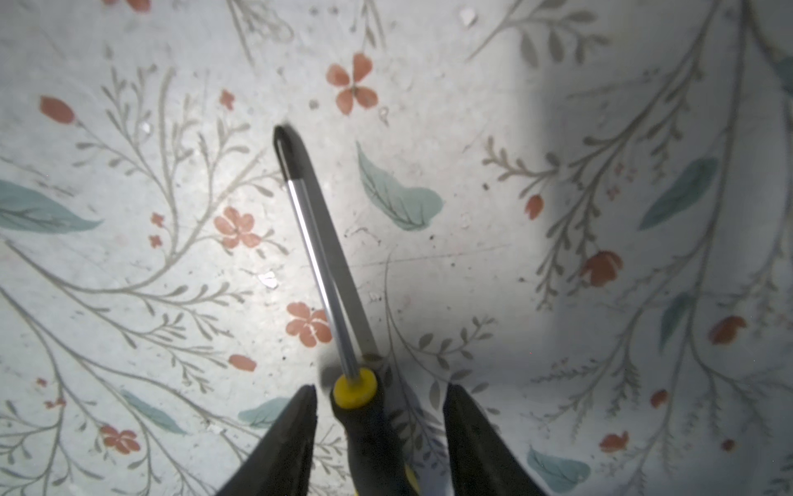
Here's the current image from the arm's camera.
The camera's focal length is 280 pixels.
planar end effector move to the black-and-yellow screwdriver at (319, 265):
left: 2 cm, up: 4 cm
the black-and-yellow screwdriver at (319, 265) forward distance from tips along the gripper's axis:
1 cm
